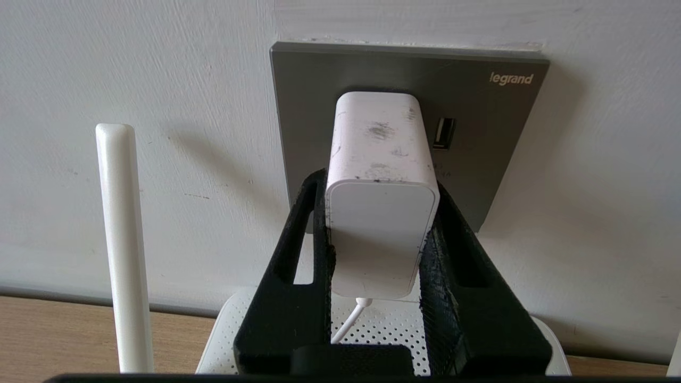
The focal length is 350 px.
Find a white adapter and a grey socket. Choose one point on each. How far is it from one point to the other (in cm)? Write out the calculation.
White adapter: at (379, 212), depth ≈ 9.7 cm
Grey socket: at (479, 133), depth ≈ 13.5 cm
Difference in the image plane ≈ 5.2 cm
Depth difference = 13.5 - 9.7 = 3.8 cm
Total distance = √(difference in the image plane² + depth difference²) = √(5.2² + 3.8²) = 6.4 cm
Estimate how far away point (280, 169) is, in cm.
17.5
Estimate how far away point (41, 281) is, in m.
0.255
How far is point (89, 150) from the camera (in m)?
0.175
